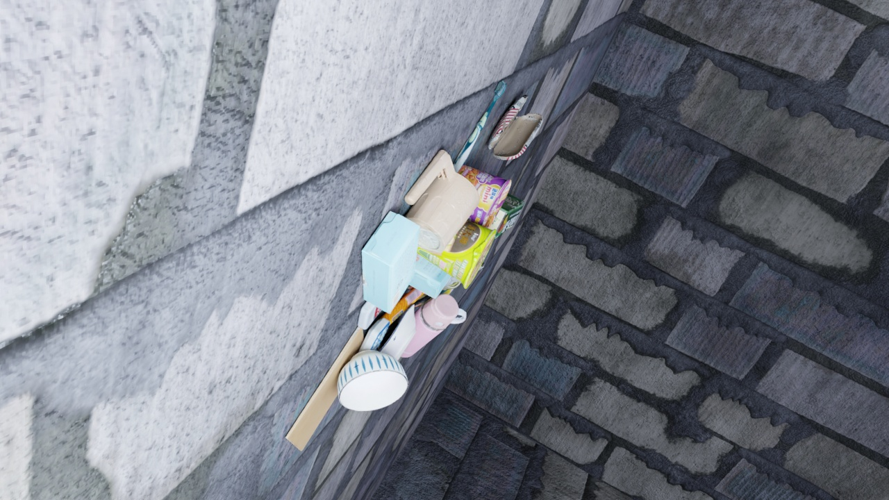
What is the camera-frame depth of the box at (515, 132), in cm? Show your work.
Edges: (527, 96), (488, 149)
Actual size across the line of sight ~ 13.1 cm
Size in pixels = sqrt((527 - 488)**2 + (149 - 96)**2) = 66 px
Focal length ~ 640 px
Distance = focal length * actual size / size in pixels = 640 * 13.1 / 66 = 127.0 cm
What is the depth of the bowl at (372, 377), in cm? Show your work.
Edges: (337, 380), (408, 380)
Actual size across the line of sight ~ 11.8 cm
Size in pixels = 408 - 337 = 71 px
Distance = focal length * actual size / size in pixels = 640 * 11.8 / 71 = 106.4 cm
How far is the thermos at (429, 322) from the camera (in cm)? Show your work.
Edges: (400, 356), (466, 313)
Actual size across the line of sight ~ 16.0 cm
Size in pixels = sqrt((466 - 400)**2 + (356 - 313)**2) = 79 px
Distance = focal length * actual size / size in pixels = 640 * 16.0 / 79 = 129.6 cm
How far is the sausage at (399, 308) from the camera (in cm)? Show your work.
Edges: (384, 319), (418, 290)
Actual size across the line of sight ~ 8.3 cm
Size in pixels = sqrt((418 - 384)**2 + (319 - 290)**2) = 45 px
Distance = focal length * actual size / size in pixels = 640 * 8.3 / 45 = 118.0 cm
